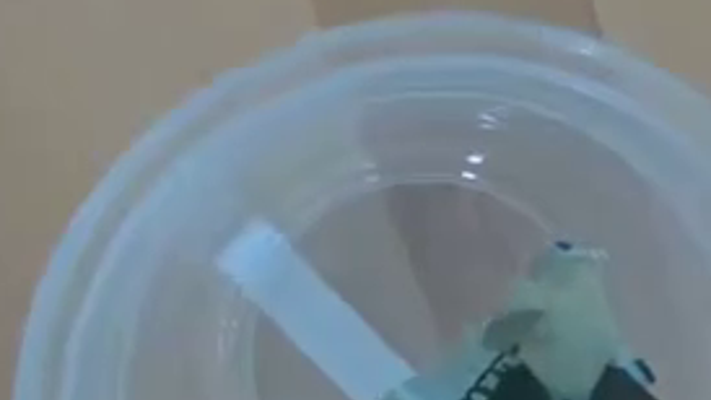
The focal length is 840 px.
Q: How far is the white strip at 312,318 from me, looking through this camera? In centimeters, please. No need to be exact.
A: 15 centimeters
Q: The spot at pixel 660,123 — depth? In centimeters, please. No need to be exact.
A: 15 centimeters
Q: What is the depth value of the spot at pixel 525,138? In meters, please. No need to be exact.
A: 0.15 meters
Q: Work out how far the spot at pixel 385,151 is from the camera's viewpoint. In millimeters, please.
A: 153 millimeters
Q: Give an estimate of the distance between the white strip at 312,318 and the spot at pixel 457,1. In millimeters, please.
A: 62 millimeters
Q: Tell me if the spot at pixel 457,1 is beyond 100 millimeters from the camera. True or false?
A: True
